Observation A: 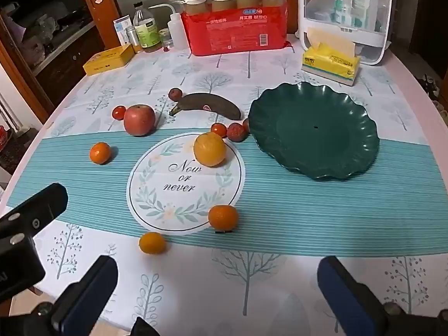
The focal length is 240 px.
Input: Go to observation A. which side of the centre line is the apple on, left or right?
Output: Left.
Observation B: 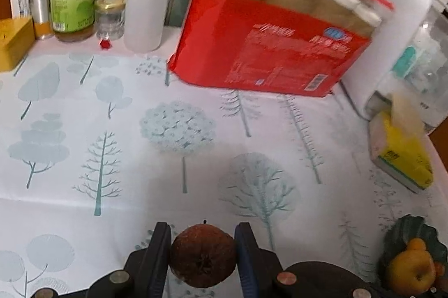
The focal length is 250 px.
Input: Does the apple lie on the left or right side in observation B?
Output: Right.
